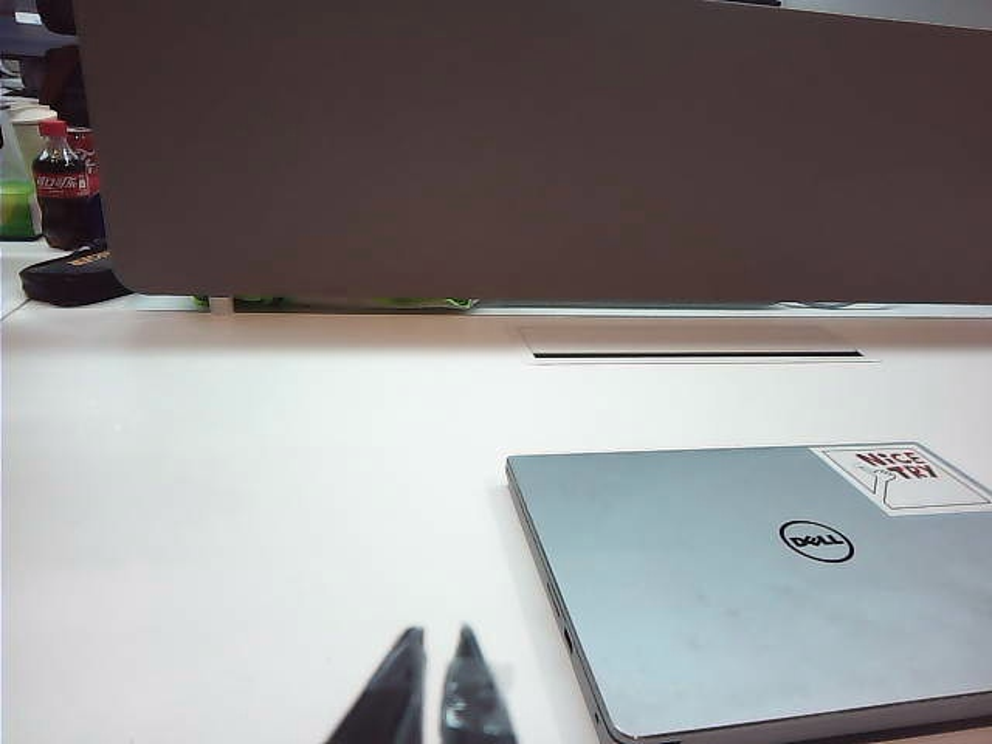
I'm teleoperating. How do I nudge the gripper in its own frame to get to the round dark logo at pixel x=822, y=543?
Right: 18.8 centimeters, then down: 20.5 centimeters, then forward: 24.8 centimeters.
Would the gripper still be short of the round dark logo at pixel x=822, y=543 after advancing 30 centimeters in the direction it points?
Nope.
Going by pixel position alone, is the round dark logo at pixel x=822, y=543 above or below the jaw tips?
Above.
